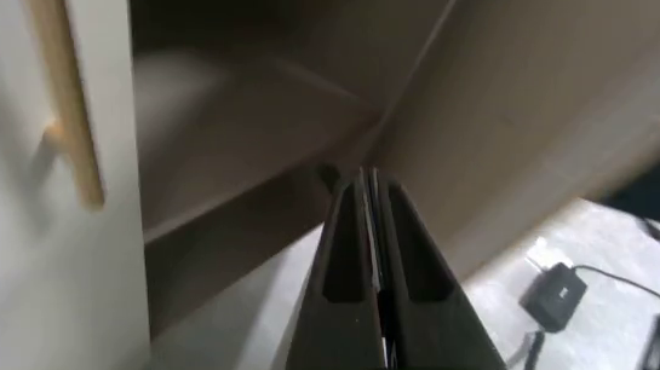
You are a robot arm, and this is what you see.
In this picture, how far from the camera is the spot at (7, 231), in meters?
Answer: 0.219 m.
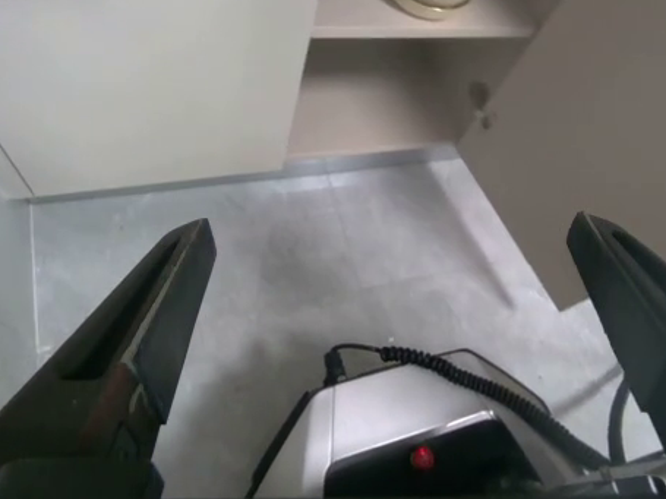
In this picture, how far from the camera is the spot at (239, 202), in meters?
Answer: 0.951 m.
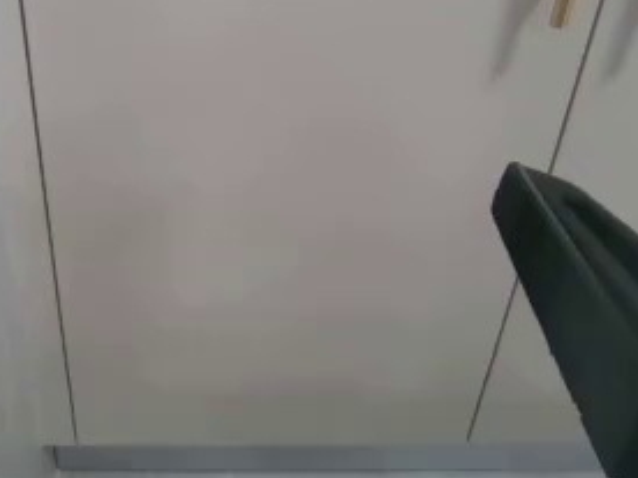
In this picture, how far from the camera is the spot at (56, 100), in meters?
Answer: 0.519 m.
